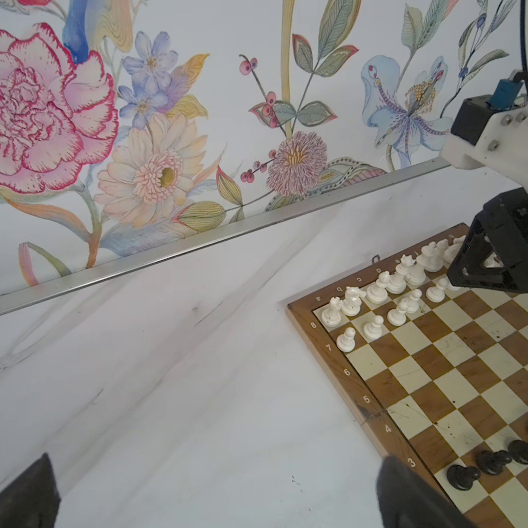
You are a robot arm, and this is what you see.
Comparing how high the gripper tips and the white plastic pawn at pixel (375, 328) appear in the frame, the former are lower.
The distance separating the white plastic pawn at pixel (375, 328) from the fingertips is 0.26 meters.
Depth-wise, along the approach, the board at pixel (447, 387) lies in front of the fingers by 0.15 meters.
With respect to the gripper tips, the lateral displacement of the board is 0.20 meters right.
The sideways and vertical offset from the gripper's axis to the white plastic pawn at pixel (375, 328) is 0.15 meters right and 0.08 meters down.
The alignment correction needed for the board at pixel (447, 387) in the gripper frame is 0.20 meters right and 0.11 meters down.
